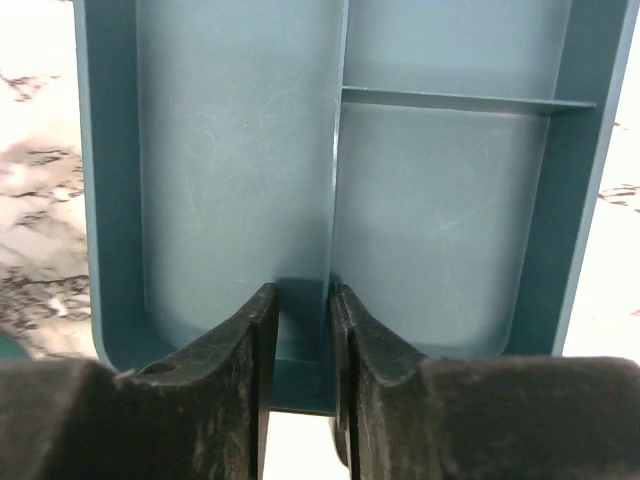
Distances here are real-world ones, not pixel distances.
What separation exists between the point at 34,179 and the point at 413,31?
0.491ft

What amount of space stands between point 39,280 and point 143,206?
0.057 m

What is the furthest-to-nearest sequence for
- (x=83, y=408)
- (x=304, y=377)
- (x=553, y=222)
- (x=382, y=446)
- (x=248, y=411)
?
(x=304, y=377), (x=553, y=222), (x=248, y=411), (x=382, y=446), (x=83, y=408)

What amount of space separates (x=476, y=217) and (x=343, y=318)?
0.069 metres

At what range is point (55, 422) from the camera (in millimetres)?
31

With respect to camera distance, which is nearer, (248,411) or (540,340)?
(248,411)

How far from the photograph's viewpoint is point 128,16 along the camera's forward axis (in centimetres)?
13.0

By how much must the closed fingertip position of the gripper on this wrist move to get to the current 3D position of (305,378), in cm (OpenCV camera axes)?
(0.0, 3.4, 0.2)

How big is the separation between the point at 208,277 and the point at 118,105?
0.068m

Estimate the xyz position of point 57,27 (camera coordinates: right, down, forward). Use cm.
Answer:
(-9.4, -7.6, 13.8)

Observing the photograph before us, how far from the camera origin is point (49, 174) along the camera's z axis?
0.149 meters

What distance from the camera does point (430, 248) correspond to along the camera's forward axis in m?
0.146

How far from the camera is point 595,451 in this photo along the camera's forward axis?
0.098 ft

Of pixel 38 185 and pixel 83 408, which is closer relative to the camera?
pixel 83 408

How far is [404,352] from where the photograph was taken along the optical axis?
0.082 metres

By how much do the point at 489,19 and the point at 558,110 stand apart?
37mm

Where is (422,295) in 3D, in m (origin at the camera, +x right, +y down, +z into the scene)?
(0.038, 0.021, 0.151)

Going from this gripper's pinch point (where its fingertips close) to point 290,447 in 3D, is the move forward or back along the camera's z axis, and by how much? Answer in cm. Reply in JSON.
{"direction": "forward", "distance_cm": 2.2}

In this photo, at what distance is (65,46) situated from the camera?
0.456ft

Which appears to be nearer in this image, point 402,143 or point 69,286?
point 402,143

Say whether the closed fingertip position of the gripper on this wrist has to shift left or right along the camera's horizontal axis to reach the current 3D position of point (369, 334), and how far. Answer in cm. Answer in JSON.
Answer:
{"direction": "right", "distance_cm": 1.8}

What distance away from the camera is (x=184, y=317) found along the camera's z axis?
15.8 centimetres

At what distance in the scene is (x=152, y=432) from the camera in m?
0.044

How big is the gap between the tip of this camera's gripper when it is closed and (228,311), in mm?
33

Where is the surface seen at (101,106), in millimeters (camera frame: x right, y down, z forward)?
(-70, -43, 124)

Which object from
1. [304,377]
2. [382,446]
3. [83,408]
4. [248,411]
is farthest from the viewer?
[304,377]

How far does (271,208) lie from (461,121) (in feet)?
0.242
